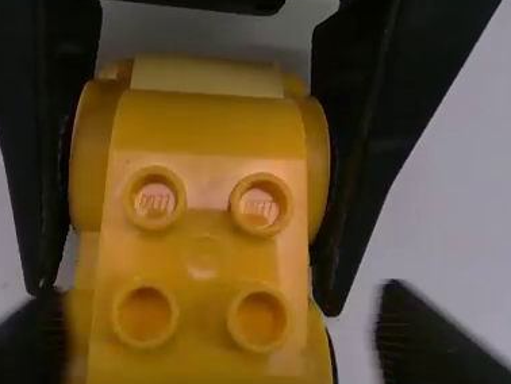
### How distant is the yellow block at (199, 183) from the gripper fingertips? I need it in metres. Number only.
0.027

